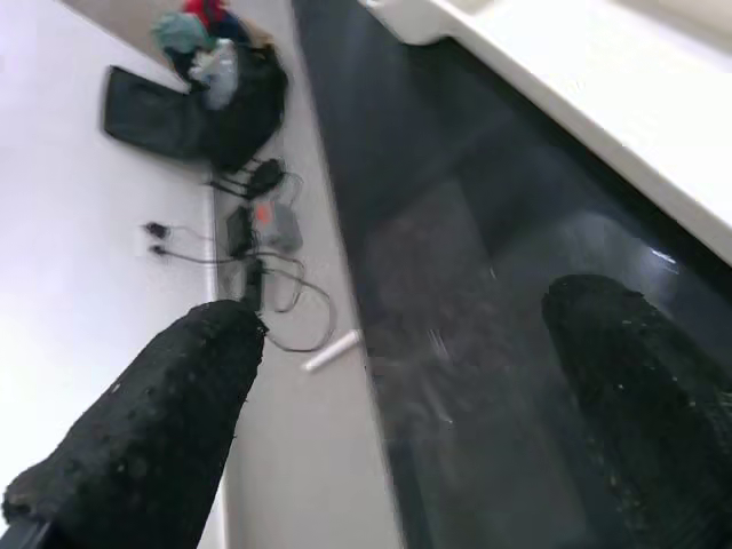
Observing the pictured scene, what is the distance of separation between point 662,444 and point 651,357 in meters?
0.012

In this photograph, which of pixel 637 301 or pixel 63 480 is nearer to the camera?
pixel 63 480

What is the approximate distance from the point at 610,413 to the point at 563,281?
0.033 m

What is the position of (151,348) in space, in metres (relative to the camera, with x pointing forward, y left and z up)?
(0.073, 0.035, -0.012)

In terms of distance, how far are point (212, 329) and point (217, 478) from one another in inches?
0.99

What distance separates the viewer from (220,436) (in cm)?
7.8

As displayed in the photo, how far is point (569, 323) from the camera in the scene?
89 mm

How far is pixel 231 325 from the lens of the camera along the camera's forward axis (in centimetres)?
8.5

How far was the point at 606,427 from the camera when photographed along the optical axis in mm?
77

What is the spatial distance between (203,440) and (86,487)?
0.062ft

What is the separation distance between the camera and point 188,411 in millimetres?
69

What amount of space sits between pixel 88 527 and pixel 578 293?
0.279ft

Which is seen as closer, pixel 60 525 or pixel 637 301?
pixel 60 525

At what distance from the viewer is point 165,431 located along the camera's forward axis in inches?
2.49

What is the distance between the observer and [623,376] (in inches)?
2.89

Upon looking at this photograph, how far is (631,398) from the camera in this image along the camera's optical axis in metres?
0.071

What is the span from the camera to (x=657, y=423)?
65 millimetres

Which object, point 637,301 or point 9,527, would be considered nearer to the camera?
point 9,527

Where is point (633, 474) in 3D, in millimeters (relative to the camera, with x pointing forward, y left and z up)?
(70, -39, -30)

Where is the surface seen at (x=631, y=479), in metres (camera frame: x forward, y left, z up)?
(0.070, -0.039, -0.031)

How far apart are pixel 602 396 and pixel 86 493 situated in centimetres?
7.7
